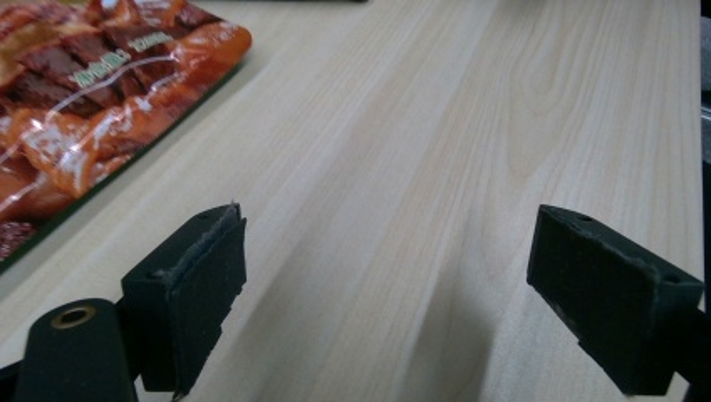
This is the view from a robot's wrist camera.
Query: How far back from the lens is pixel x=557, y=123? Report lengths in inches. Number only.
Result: 6.2
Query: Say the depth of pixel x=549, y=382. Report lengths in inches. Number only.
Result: 4.2
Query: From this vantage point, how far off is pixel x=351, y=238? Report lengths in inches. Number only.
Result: 4.9
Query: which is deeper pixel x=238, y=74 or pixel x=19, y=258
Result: pixel x=238, y=74
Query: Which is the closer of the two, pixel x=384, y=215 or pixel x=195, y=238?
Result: pixel x=195, y=238
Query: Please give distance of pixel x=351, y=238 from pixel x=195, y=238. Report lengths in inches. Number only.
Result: 2.4
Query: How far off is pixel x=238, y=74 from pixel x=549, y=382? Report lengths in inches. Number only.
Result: 6.3
